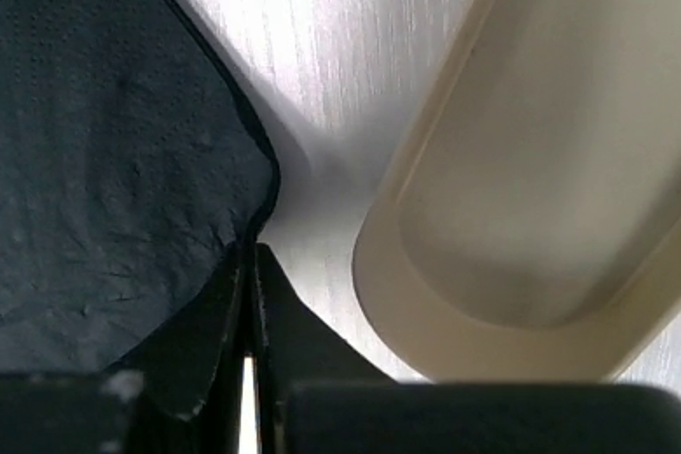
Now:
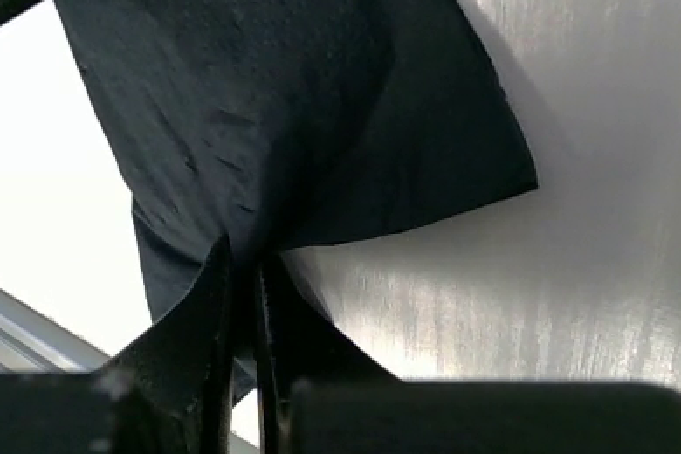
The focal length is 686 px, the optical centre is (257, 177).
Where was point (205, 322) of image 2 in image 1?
on the gripper
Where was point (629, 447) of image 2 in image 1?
on the gripper
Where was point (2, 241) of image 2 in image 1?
out of view
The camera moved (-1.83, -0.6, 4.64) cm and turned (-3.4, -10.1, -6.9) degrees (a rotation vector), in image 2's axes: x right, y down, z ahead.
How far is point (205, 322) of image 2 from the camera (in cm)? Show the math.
In image 1: it moves with the camera, so can't triangulate
Estimated depth ~ 10.0 cm
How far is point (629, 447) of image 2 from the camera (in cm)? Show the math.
In image 1: it moves with the camera, so can't triangulate
Estimated depth ~ 3.2 cm
